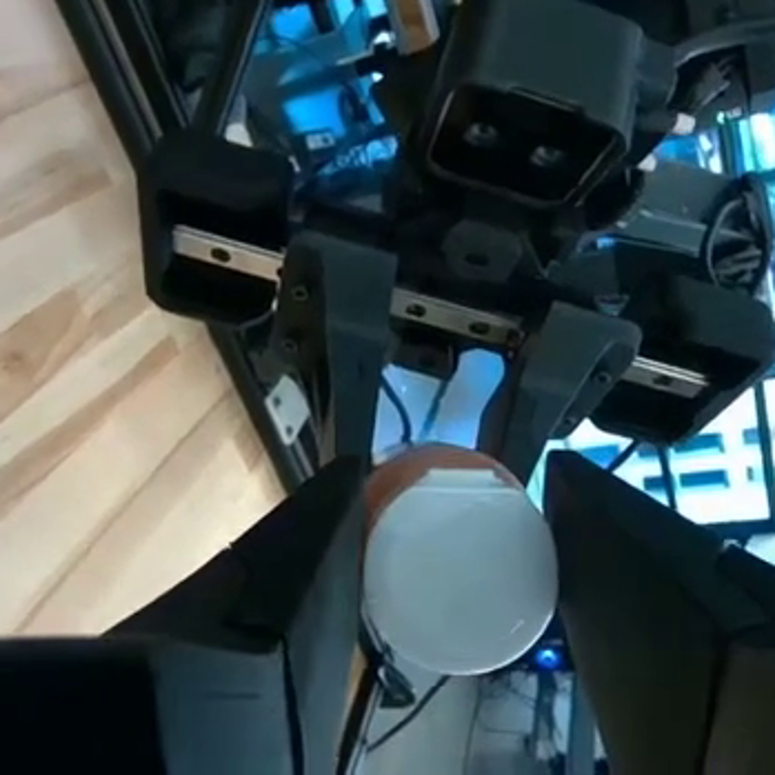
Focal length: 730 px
[request] how wide the white cap is? Give it in cm.
[reply] 2.5 cm
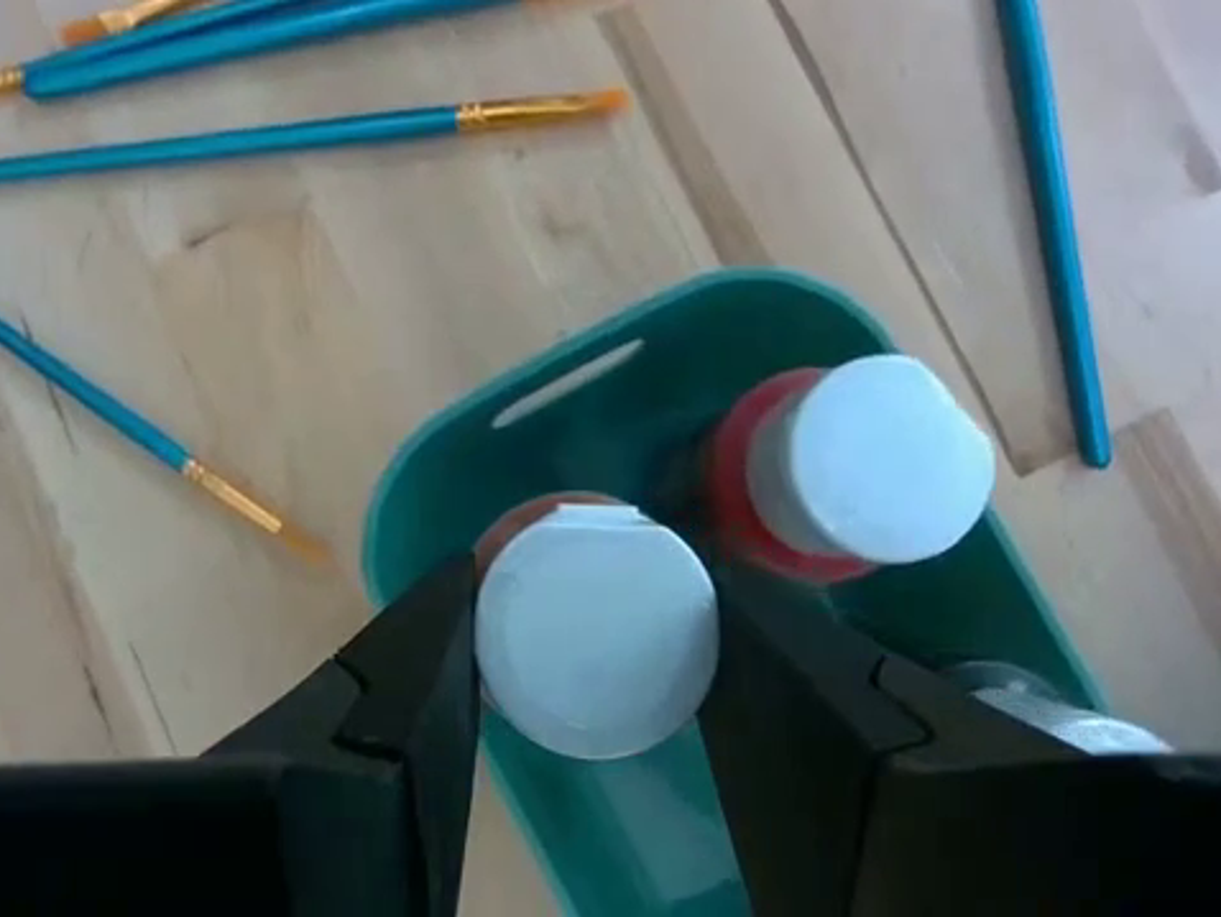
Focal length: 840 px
[request] how wide the pink tube is? Give it in cm.
[reply] 2.6 cm
